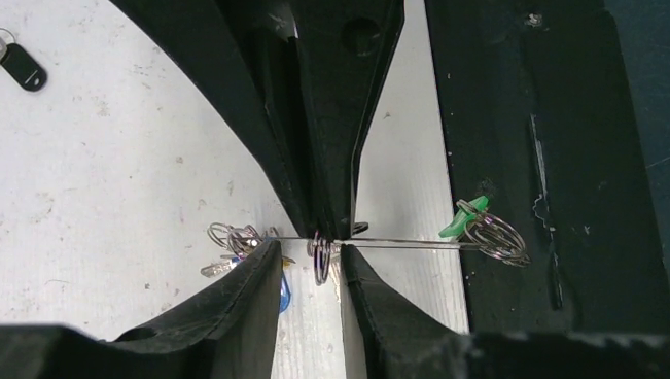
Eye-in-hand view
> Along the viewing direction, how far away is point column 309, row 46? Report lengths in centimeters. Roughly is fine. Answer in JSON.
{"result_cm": 9}
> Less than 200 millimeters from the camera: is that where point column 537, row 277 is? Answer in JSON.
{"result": false}
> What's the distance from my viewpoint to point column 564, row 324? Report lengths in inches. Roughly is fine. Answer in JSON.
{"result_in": 12}
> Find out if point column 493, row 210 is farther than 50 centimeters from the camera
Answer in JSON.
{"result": false}
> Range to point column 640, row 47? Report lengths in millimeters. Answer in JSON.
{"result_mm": 326}
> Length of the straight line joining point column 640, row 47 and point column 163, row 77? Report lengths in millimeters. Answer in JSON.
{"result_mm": 353}
